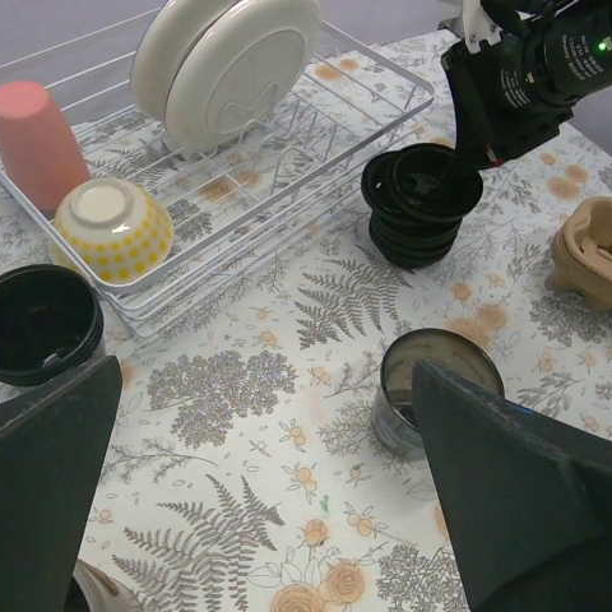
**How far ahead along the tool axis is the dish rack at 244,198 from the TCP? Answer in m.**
around 0.381 m

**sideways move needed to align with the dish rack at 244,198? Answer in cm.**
3.0 cm left

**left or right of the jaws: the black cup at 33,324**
left

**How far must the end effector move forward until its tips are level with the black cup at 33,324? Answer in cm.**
around 15.4 cm

